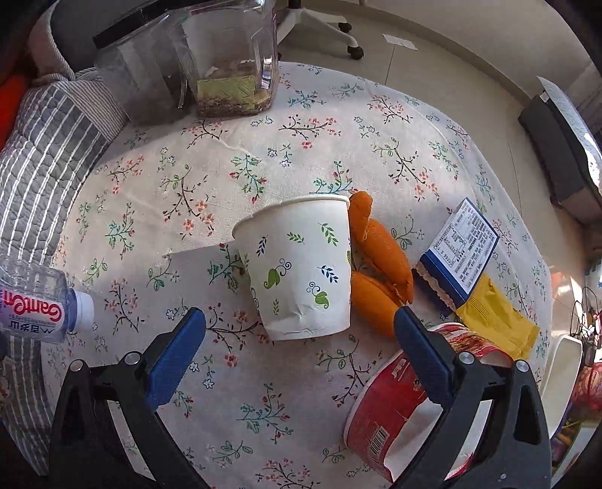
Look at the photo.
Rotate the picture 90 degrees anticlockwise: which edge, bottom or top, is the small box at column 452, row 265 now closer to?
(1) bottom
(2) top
(2) top
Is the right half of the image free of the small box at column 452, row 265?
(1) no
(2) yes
(1) no
